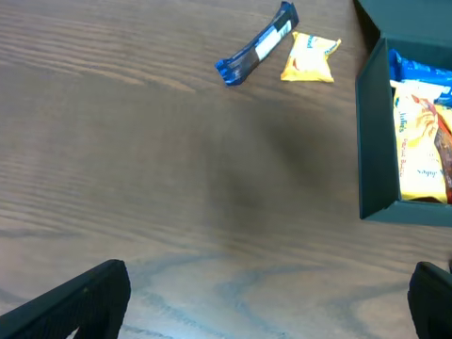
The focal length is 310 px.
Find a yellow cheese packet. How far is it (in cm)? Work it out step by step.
Position in the image: (307, 69)
Opposite edges: (306, 80), (314, 36)
Apparent size = √((314 - 306)² + (80 - 36)²) = 45 px
True size ≈ 5.6 cm
Depth = focal length × true size / apparent size = 310 × 5.6 / 45 = 38.6 cm
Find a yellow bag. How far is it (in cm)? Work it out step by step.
Position in the image: (428, 168)
Opposite edges: (422, 99), (430, 196)
Apparent size = √((430 - 422)² + (196 - 99)²) = 97 px
True size ≈ 9.4 cm
Depth = focal length × true size / apparent size = 310 × 9.4 / 97 = 30.0 cm
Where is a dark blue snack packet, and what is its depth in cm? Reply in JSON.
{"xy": [234, 67], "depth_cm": 35.5}
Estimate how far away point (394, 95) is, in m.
0.301
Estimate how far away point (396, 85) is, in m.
0.300
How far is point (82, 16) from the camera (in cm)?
39.2
